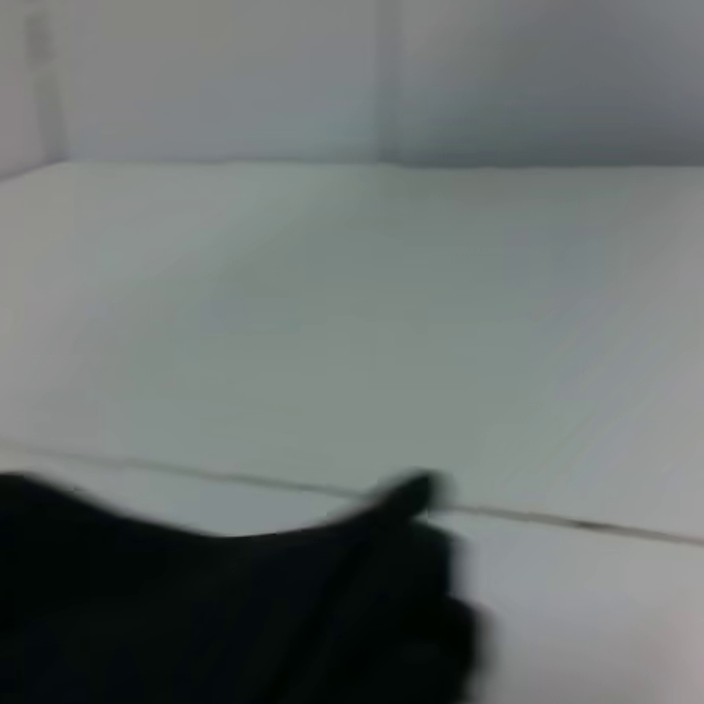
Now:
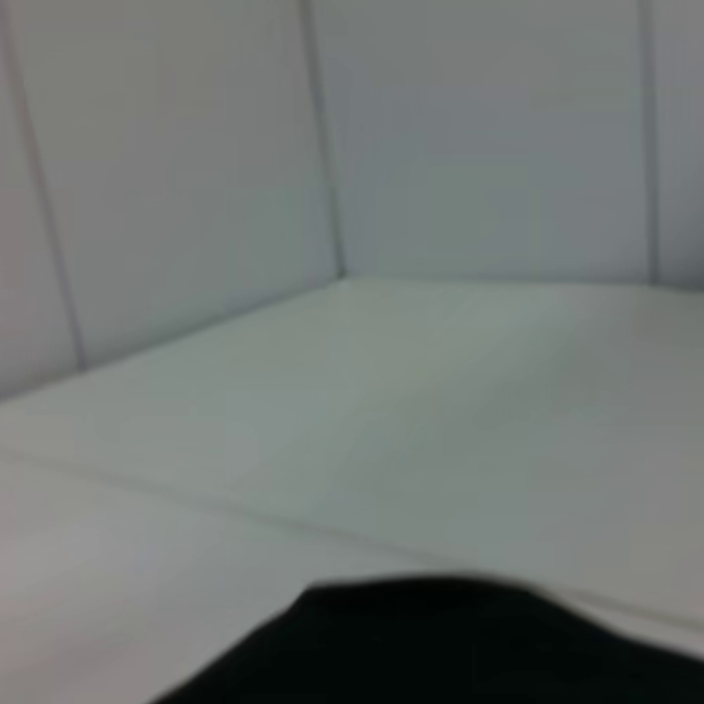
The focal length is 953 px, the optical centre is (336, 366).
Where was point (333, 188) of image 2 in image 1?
[40, 59]
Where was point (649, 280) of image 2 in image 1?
[385, 157]
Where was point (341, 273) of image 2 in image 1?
[57, 157]
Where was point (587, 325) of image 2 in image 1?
[324, 205]
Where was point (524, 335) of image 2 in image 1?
[260, 216]
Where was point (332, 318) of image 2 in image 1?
[46, 205]
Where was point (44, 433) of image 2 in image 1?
out of view
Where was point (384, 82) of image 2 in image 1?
out of view
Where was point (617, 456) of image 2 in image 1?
[357, 332]
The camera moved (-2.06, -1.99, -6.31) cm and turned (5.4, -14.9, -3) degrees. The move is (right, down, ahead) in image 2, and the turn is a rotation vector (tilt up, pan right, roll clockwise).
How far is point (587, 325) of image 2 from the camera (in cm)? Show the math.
Same point in image 1: (324, 205)
Lens distortion: small
With the camera's turn undone = (324, 205) rotated by (-5.4, 14.9, 3) degrees = (582, 299)
Parallax in y = 299 - 325 = -26 px
Pixels from centre = 299 - 366 = -67 px
Depth = (focal length * move down - pixels from centre * move ahead) / parallax = (953 * (-1.99) - (-67) * (-6.31)) / (-26) = (-1896.47 - 422.77) / (-26) = -2319.24 / (-26) = 89.2 cm
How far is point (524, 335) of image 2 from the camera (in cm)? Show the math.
Same point in image 1: (260, 216)
Lens distortion: small
With the camera's turn undone = (260, 216) rotated by (-5.4, 14.9, 3) degrees = (515, 309)
Parallax in y = 309 - 335 = -26 px
Pixels from centre = 309 - 366 = -57 px
Depth = (focal length * move down - pixels from centre * move ahead) / parallax = (953 * (-1.99) - (-57) * (-6.31)) / (-26) = (-1896.47 - 359.67) / (-26) = -2256.14 / (-26) = 86.8 cm
